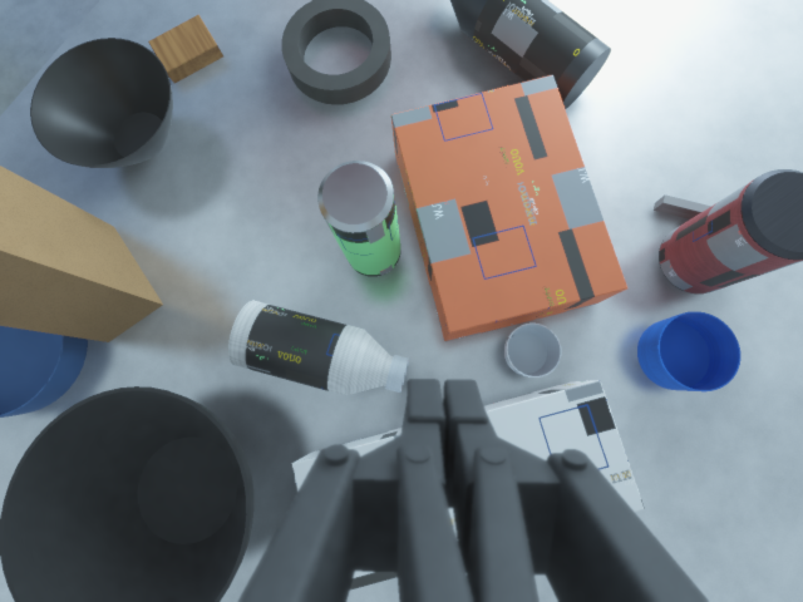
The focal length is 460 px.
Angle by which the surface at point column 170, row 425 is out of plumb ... 32°
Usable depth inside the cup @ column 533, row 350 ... 2.9cm
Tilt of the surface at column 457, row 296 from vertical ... 90°
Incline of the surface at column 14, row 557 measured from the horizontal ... 80°
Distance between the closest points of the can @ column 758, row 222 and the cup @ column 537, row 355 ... 12.5cm
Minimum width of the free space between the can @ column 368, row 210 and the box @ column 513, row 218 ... 1.7cm
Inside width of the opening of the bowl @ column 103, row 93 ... 12.6cm
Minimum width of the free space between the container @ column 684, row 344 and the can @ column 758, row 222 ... 2.6cm
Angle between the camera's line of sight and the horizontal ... 79°
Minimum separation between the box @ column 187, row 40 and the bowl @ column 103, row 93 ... 2.6cm
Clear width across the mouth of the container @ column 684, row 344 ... 6.3cm
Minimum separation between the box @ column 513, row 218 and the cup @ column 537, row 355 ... 0.4cm
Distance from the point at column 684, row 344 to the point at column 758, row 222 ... 13.9cm
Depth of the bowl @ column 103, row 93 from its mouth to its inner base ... 6.0cm
